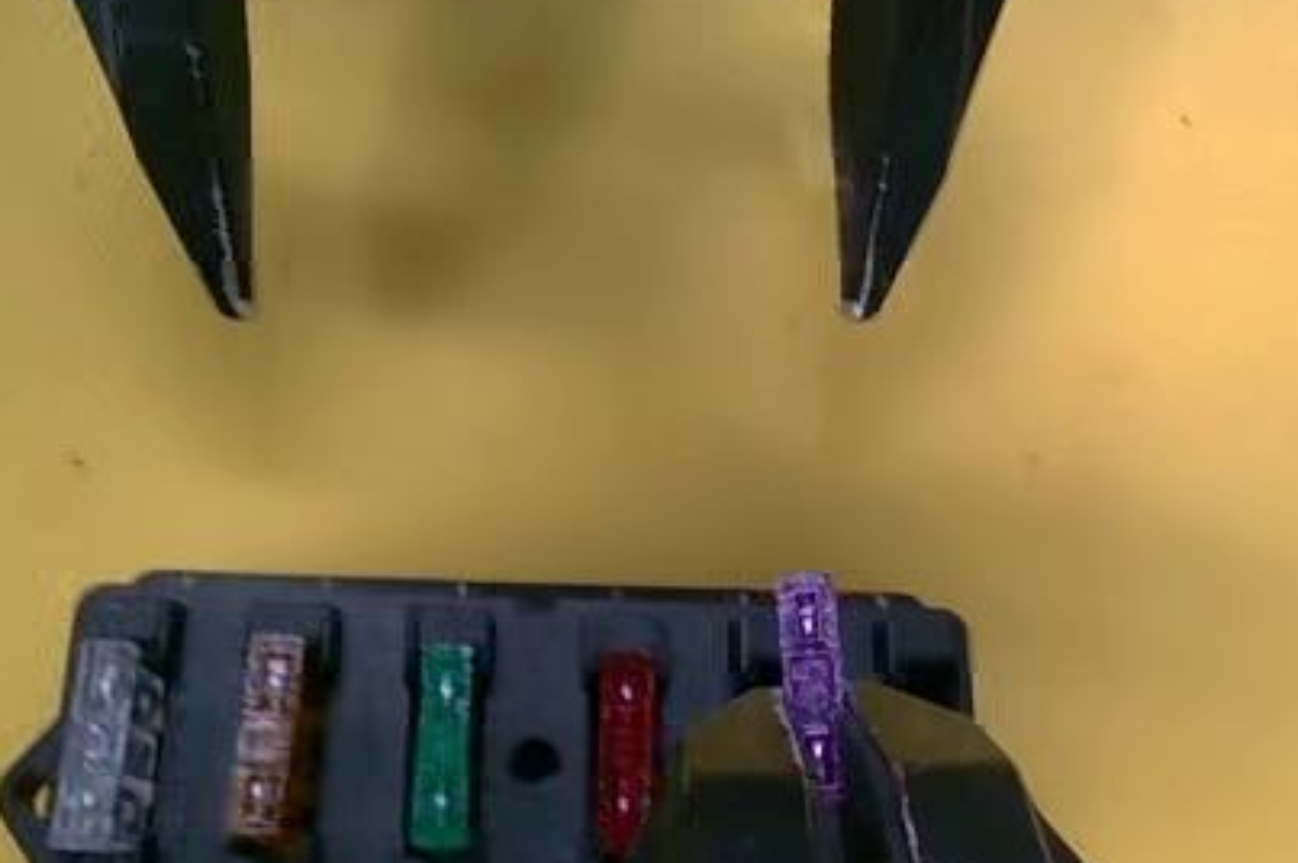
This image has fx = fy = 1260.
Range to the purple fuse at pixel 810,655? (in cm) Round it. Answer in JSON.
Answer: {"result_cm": 10}
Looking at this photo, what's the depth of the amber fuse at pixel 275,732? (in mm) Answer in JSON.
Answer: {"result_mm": 114}
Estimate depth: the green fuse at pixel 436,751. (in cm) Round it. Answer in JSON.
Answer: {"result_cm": 12}
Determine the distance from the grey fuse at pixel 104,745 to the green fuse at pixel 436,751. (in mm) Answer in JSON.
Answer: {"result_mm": 30}
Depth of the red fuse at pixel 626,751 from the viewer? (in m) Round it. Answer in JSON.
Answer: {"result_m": 0.12}
